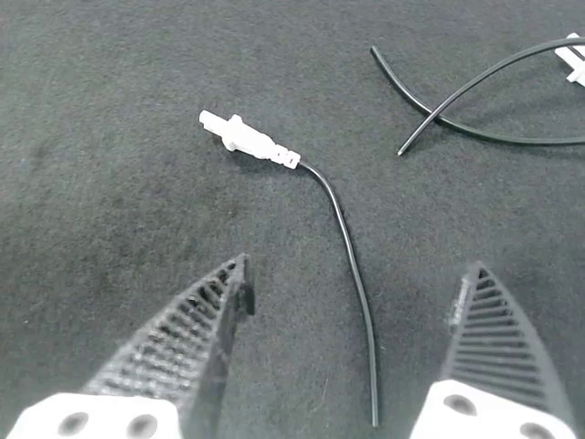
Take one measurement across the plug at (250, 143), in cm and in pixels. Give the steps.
Physical size ≈ 5.1 cm
Edge pixels: (202, 112), (287, 167)
Size in the image = √((287 − 202)² + (167 − 112)²) = 101 px
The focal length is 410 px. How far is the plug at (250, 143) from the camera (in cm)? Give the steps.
Distance = focal length × physical size / size in the image = 410 × 5.1 / 101 = 20.7 cm
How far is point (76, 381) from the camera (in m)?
0.180
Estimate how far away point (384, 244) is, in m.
0.198
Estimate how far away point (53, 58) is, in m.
0.257
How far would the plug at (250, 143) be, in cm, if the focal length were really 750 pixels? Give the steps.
Distance = focal length × physical size / size in the image = 750 × 5.1 / 101 = 37.9 cm
